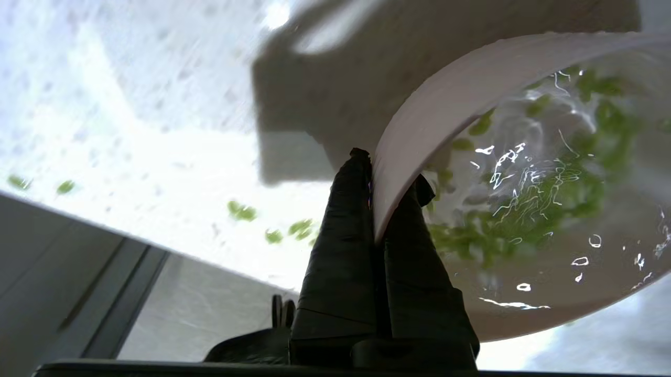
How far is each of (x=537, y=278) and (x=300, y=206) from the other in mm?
114

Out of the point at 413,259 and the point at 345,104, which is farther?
the point at 345,104

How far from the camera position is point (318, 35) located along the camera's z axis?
0.123 meters

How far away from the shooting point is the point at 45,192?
0.538 ft

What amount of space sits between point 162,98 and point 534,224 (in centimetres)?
16.7

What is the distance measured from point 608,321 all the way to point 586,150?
0.143 meters

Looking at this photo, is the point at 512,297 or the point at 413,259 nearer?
the point at 413,259

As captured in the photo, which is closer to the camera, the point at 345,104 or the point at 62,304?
the point at 345,104

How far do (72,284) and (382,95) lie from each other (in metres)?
0.862

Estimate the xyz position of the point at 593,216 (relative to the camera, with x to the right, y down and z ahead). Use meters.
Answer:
(0.108, 0.010, 0.143)

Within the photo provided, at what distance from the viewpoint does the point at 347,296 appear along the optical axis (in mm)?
78

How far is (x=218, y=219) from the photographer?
0.174 meters

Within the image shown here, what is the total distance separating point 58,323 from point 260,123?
87.9 centimetres

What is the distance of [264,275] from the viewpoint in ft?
0.653

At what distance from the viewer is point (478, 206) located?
0.156m

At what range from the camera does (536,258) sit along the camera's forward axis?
0.153 meters

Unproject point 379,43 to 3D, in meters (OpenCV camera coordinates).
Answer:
(0.015, -0.054, 0.124)

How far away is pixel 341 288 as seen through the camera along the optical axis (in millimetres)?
80

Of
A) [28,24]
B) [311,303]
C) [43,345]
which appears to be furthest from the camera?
[43,345]

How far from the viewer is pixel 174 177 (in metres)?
0.159

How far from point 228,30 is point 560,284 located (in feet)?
0.563

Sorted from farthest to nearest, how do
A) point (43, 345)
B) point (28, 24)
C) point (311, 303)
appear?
point (43, 345)
point (28, 24)
point (311, 303)

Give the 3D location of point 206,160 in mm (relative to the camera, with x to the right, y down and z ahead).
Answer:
(-59, -14, 153)
